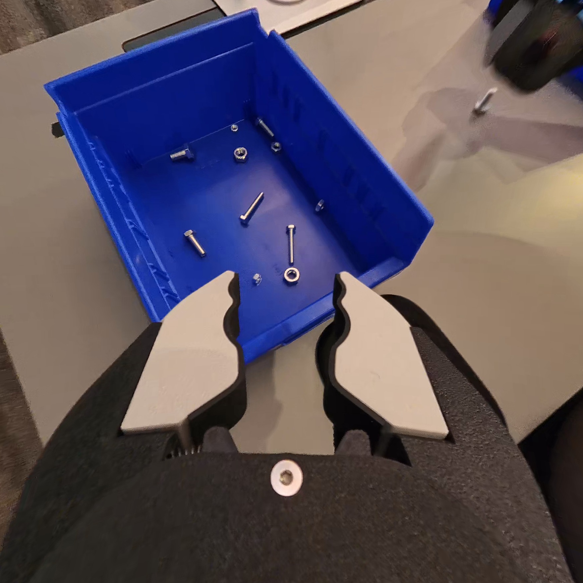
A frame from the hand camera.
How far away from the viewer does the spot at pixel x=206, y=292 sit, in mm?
107

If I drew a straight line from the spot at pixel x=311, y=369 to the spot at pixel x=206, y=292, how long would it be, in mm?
189

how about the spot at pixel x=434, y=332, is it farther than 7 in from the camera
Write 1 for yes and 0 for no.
1

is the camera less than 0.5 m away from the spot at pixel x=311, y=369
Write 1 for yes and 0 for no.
1

